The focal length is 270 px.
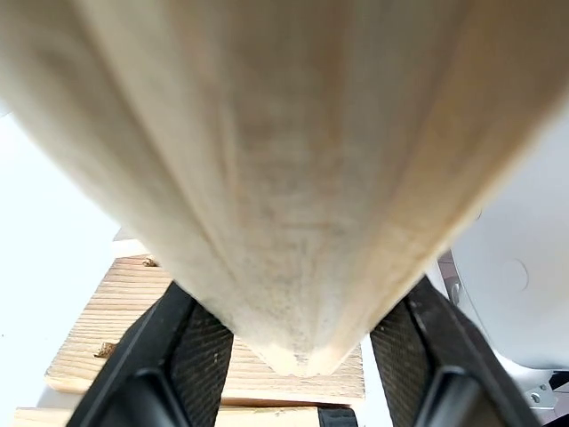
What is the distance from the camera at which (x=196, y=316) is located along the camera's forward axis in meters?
0.06

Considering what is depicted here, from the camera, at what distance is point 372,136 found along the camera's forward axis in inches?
1.53

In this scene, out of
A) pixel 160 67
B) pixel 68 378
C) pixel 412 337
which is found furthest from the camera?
pixel 68 378

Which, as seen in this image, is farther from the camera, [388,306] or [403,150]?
[388,306]

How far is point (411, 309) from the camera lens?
0.06 m

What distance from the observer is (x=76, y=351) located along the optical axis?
22.1 centimetres

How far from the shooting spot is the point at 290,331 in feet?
0.23

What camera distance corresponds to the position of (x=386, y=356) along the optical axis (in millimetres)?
71

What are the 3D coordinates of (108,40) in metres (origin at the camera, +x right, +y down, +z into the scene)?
(-0.023, -0.024, 0.033)

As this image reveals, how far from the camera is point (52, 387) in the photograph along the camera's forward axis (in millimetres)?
214

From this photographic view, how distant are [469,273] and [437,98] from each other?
24.7 cm

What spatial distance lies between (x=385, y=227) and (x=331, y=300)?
0.074 ft

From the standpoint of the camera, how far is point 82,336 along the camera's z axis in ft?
0.76

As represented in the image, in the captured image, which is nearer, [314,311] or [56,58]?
[56,58]

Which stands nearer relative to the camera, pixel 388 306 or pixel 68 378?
pixel 388 306

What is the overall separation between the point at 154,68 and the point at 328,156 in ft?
0.09

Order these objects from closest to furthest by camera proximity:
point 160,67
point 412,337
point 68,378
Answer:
point 160,67
point 412,337
point 68,378

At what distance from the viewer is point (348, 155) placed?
4.1 cm

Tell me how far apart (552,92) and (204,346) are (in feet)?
0.26

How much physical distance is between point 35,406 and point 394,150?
1.031 feet

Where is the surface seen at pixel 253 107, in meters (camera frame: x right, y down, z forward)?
(-0.005, -0.017, 0.037)

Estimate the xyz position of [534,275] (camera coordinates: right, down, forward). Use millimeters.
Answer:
(167, 30, 185)
